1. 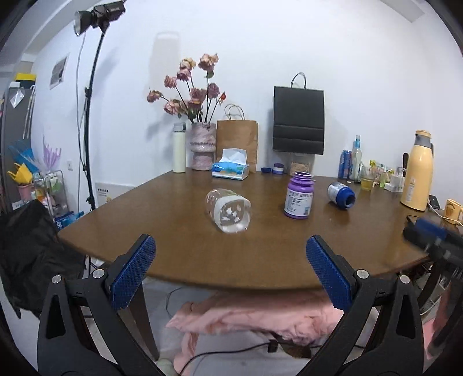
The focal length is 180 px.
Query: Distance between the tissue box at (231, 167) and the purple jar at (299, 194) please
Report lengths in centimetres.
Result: 39.6
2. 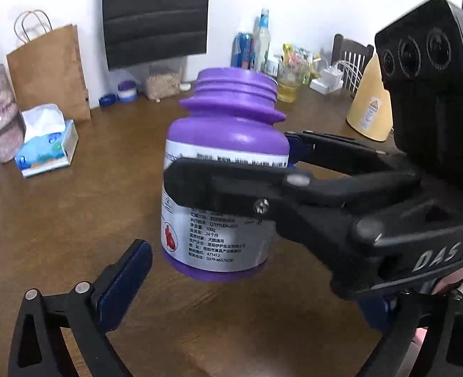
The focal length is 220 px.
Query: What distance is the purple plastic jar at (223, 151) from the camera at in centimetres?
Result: 8.2
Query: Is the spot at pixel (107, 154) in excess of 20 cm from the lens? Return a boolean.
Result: true
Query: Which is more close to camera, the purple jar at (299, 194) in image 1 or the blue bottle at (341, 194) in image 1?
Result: purple jar
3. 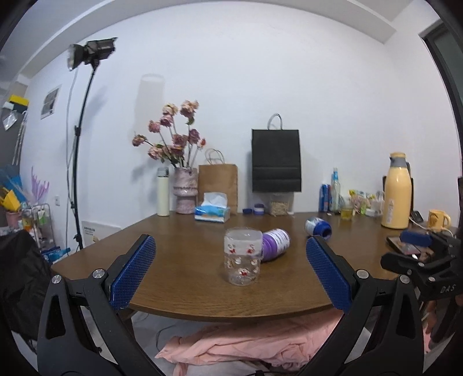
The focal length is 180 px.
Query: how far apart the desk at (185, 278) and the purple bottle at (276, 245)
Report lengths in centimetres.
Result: 20.2
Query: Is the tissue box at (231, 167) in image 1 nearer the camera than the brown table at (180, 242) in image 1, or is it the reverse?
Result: brown table
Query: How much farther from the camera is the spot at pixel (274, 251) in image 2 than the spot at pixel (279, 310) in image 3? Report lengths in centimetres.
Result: 7.3
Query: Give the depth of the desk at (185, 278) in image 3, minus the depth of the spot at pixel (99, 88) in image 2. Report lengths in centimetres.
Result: -20.8
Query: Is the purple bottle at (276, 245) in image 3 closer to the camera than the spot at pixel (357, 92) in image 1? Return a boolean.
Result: true
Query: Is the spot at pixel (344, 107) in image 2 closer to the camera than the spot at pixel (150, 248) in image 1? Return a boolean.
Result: false
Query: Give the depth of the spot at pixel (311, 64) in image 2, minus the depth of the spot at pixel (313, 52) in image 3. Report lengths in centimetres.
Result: -26.3
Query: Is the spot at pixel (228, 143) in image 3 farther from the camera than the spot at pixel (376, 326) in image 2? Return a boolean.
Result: true
